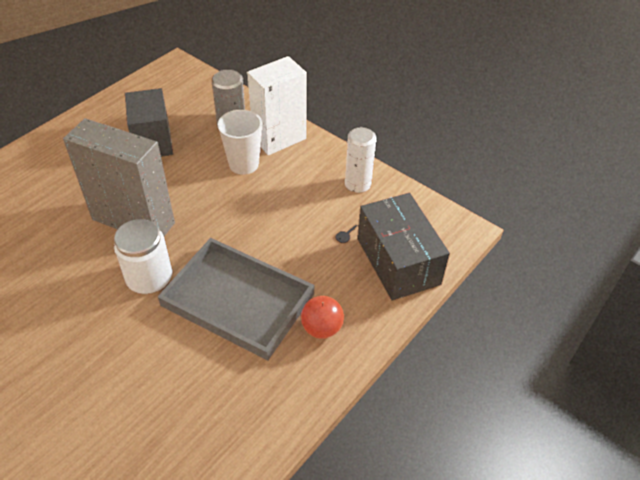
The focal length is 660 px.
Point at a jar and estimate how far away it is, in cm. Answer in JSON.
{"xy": [142, 256], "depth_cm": 111.2}
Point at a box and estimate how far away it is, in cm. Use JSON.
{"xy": [402, 246], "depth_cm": 115.0}
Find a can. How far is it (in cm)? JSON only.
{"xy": [227, 92], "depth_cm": 139.6}
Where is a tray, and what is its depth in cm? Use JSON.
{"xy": [237, 297], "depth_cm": 118.4}
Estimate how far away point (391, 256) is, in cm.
113.5
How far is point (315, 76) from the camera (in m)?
3.156
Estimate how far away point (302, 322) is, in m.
1.114
